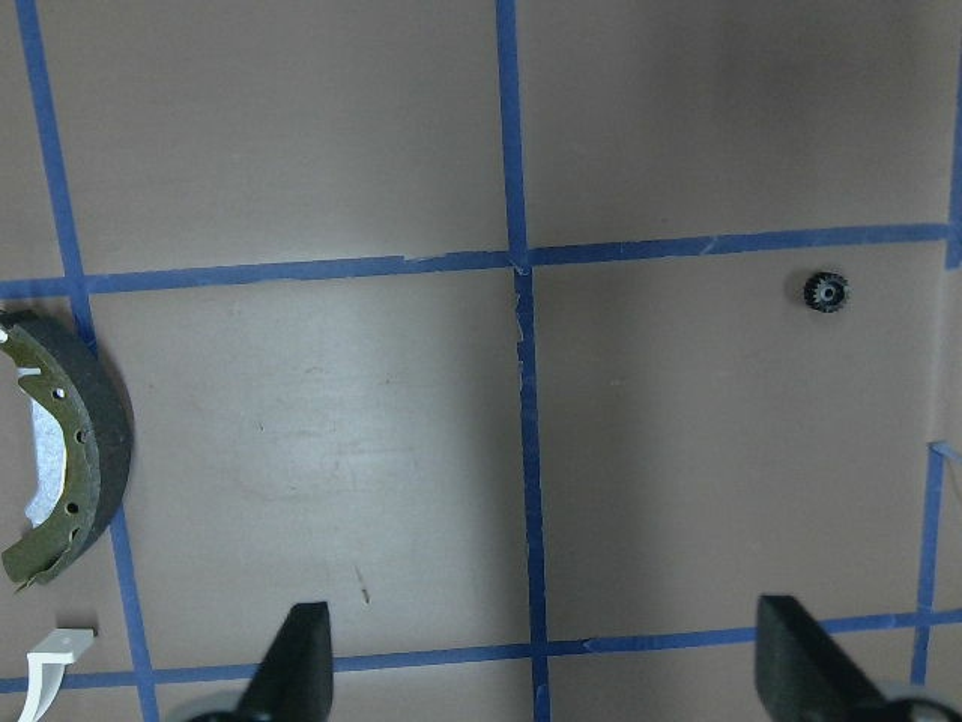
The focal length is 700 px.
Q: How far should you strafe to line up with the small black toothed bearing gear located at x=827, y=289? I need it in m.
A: Right by 0.175 metres.
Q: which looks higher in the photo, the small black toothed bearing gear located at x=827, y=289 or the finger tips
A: The small black toothed bearing gear located at x=827, y=289.
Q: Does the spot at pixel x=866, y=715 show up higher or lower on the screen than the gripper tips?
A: Lower.
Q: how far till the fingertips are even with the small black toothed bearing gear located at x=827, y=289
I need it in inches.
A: 9.3 inches.
